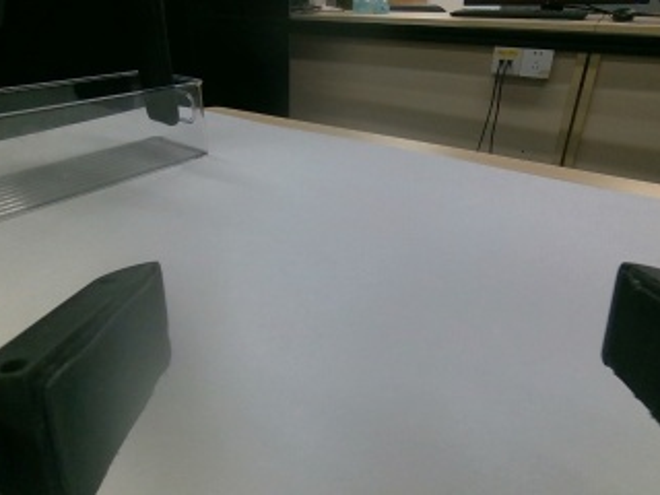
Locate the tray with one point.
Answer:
(40, 145)
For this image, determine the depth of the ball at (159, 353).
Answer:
The camera can't see the ball from here.
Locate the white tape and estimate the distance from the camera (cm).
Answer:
No white tape in view, so I can't say.
